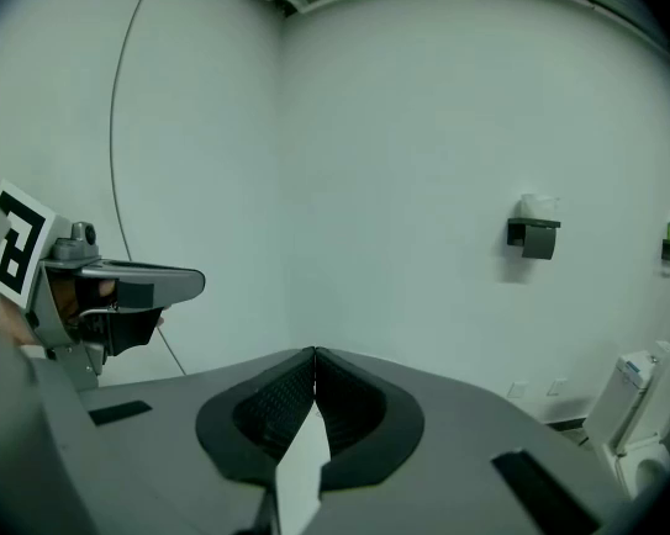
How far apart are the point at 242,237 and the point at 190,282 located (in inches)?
26.63

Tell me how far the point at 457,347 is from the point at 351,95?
1.23m

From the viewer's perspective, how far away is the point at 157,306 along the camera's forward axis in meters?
0.10

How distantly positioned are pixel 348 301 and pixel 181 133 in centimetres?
96.1

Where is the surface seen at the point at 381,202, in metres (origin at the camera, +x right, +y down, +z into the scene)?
(0.197, -0.266, 0.742)

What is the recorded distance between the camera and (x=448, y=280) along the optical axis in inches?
27.44

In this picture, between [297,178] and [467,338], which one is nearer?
[467,338]

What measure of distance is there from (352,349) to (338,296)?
29.7 centimetres

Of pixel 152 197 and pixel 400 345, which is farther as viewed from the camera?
pixel 400 345

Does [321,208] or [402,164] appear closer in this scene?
[402,164]

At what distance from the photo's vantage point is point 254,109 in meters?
0.68

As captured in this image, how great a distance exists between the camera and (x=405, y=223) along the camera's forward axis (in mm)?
724

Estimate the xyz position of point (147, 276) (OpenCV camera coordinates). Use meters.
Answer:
(-0.131, 0.008, 0.094)

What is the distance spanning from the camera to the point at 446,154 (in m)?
0.60

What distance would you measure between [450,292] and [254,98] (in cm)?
126.2

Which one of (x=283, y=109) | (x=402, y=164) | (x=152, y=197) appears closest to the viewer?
(x=152, y=197)

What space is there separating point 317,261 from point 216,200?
1.737 ft

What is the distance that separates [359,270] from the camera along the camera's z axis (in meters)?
0.84

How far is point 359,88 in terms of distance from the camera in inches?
25.63

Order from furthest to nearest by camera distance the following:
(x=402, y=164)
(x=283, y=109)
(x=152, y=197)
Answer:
(x=283, y=109), (x=402, y=164), (x=152, y=197)

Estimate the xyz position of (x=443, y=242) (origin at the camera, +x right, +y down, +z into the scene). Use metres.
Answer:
(0.424, -0.095, 0.679)

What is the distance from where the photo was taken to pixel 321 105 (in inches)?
28.96

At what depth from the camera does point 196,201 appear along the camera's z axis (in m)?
0.52
